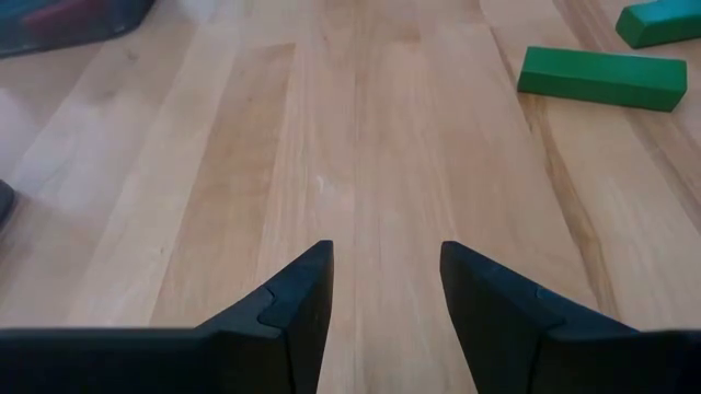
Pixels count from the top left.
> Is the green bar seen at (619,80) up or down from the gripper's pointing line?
It's up.
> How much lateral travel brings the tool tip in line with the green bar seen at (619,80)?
About 125 millimeters right.
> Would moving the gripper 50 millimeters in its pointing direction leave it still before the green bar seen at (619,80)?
yes
